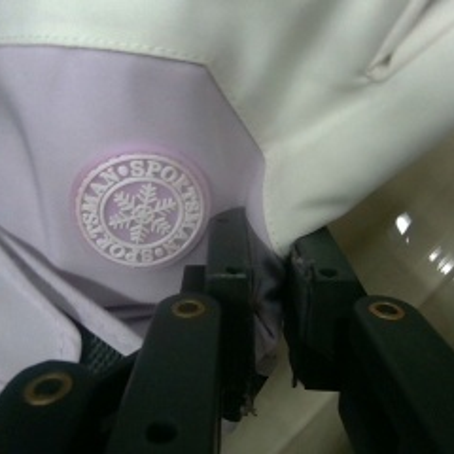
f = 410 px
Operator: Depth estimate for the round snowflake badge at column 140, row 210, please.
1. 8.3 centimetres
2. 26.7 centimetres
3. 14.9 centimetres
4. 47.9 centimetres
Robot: 1. 8.3 centimetres
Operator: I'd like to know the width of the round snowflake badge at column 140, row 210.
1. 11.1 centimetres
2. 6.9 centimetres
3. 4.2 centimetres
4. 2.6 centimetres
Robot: 4. 2.6 centimetres
